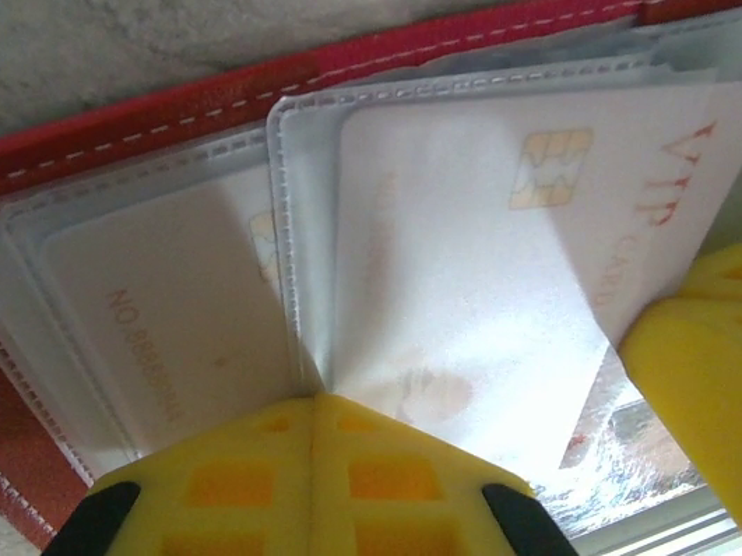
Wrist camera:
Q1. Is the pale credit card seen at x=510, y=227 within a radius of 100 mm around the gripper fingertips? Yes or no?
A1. yes

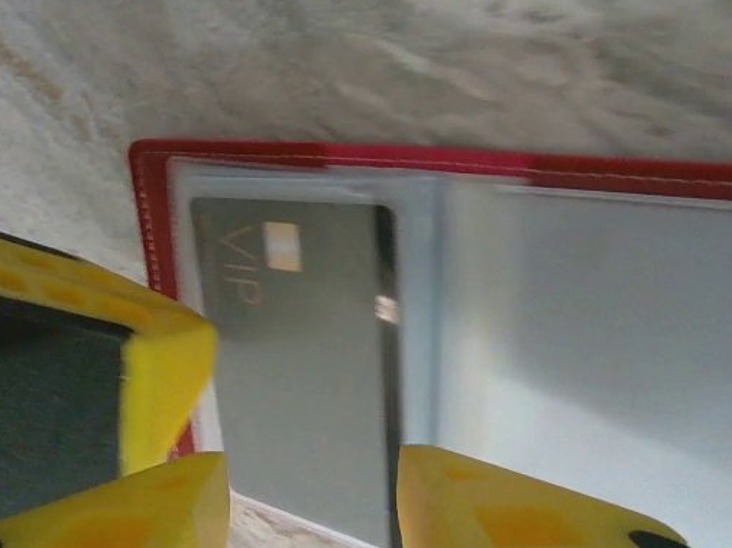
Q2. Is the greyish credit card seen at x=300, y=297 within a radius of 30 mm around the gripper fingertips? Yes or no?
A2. no

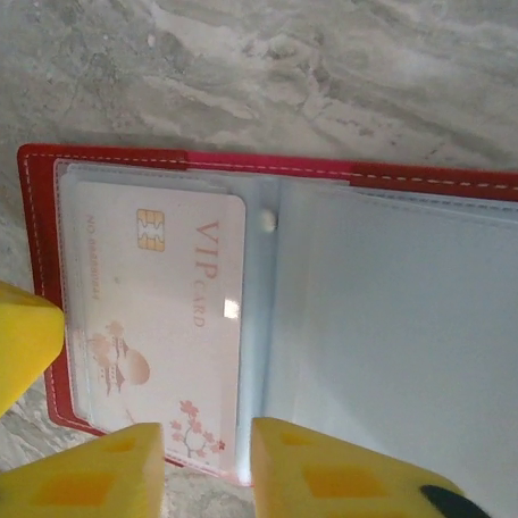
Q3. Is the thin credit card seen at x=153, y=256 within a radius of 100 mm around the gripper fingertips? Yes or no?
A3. yes

